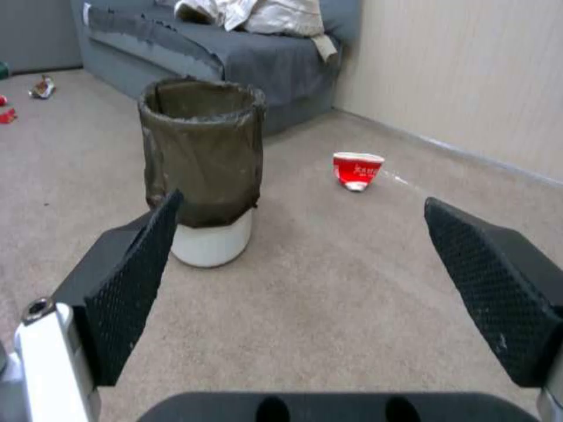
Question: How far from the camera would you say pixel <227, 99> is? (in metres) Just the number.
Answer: 0.68

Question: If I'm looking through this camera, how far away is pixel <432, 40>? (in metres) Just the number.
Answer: 1.24

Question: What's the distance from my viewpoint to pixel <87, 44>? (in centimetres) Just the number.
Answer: 169

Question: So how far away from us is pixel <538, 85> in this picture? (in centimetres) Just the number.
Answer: 107

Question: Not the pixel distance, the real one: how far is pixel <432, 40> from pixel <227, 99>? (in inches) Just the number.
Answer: 41

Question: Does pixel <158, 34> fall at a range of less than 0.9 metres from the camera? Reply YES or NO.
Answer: NO

